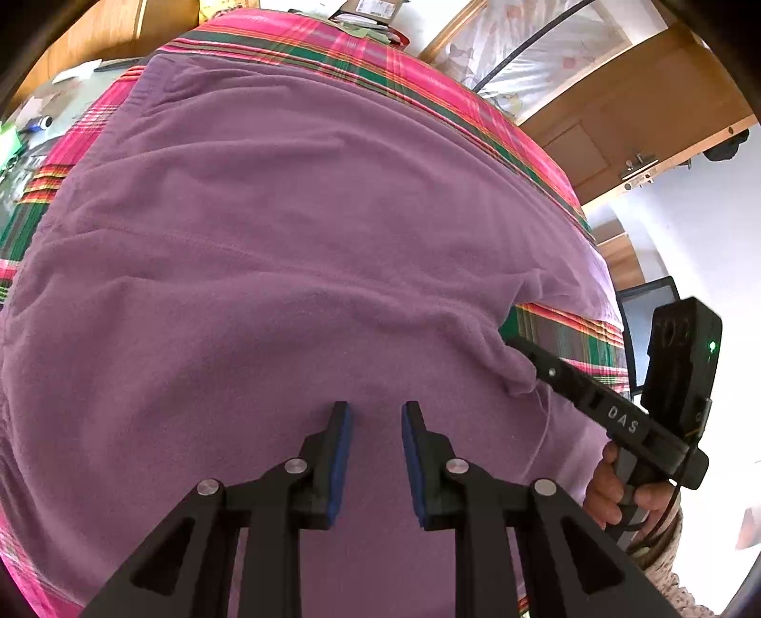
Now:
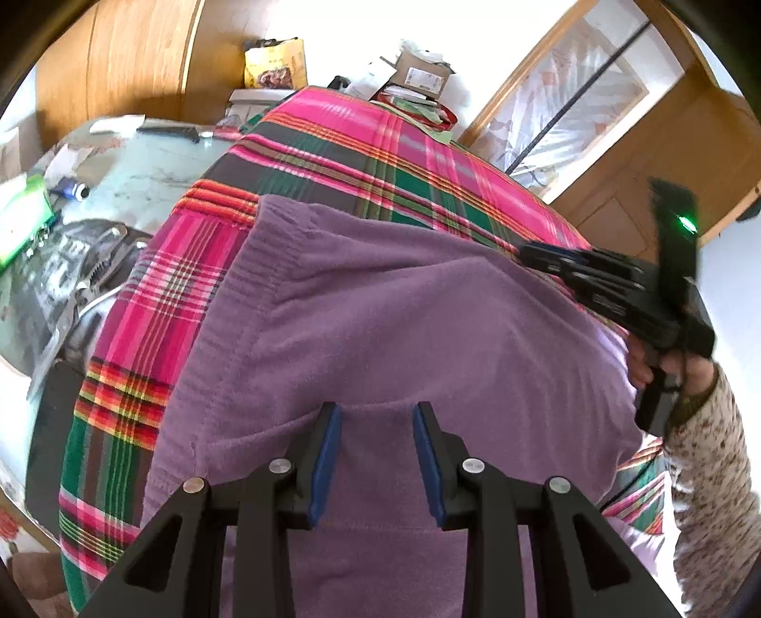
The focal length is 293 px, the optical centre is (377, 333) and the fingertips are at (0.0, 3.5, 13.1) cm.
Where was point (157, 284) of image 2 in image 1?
[89, 120]
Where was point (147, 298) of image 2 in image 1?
[81, 128]
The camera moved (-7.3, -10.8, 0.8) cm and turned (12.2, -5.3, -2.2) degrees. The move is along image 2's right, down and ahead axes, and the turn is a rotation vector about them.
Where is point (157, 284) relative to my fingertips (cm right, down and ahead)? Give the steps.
Same point in image 1: (89, 120)
Lens distortion: too large to triangulate
Depth ≈ 11.6 cm
Right of the camera ≈ -11.2 cm
Down from the camera ≈ -2.5 cm
From the fingertips = (right, down, depth) - fingertips = (-11.2, -2.5, 11.6) - (0.0, 3.5, 13.1) = (-11.2, -6.0, -1.5) cm
Is that point where the fingertips would close? no
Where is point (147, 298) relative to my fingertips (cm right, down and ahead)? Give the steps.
Same point in image 1: (81, 128)
Lens distortion: too large to triangulate
Depth ≈ 11.1 cm
Right of the camera ≈ -11.4 cm
Down from the camera ≈ -1.8 cm
From the fingertips = (right, down, depth) - fingertips = (-11.4, -1.8, 11.1) - (0.0, 3.5, 13.1) = (-11.4, -5.3, -2.0) cm
Is that point where the fingertips would close? no
